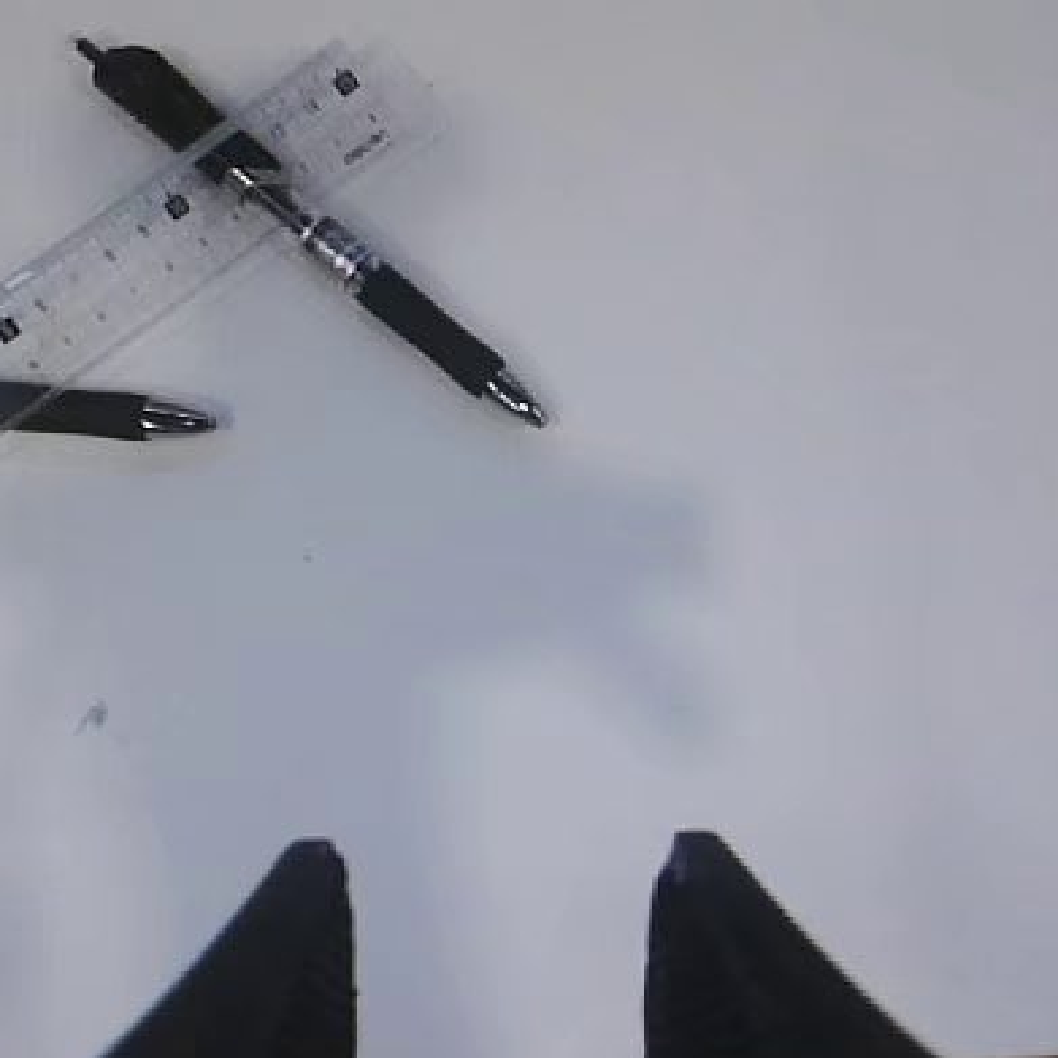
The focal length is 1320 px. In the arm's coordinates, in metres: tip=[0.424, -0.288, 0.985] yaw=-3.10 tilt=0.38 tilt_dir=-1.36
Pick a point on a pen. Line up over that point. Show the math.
Pen: pixel (133, 74)
Going straight down, the gripper lands at: (529, 663)
Offset right in the image ≈ -0.093 m
Offset up in the image ≈ 0.141 m
Image right, in the arm's axes = (cos(yaw), sin(yaw)) = (cos(-3.10), sin(-3.10)) = (-0.999, -0.042)
Image up, in the arm's axes = (-sin(yaw), cos(yaw)) = (0.042, -0.999)
Move = offset right × image right + offset up × image up = -0.093 × (-0.999, -0.042) + 0.141 × (0.042, -0.999) = (0.099, -0.137) m
Target = tip + move = (0.424, -0.288) + (0.099, -0.137) = (0.523, -0.425) m
Distance to move = √(0.099² + (-0.137)²) = 0.169 m
Lined up before the move (within 0.02 m)? 0.169 ≥ 0.02, so no
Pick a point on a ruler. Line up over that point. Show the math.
Ruler: pixel (350, 109)
Going straight down, the gripper lands at: (529, 663)
Offset right in the image ≈ -0.042 m
Offset up in the image ≈ 0.132 m
Image right, in the arm's axes = (cos(yaw), sin(yaw)) = (cos(-3.10), sin(-3.10)) = (-0.999, -0.042)
Image up, in the arm's axes = (-sin(yaw), cos(yaw)) = (0.042, -0.999)
Move = offset right × image right + offset up × image up = -0.042 × (-0.999, -0.042) + 0.132 × (0.042, -0.999) = (0.048, -0.130) m
Target = tip + move = (0.424, -0.288) + (0.048, -0.130) = (0.472, -0.418) m
Distance to move = √(0.048² + (-0.130)²) = 0.139 m
Lined up before the move (within 0.02 m)? 0.139 ≥ 0.02, so no
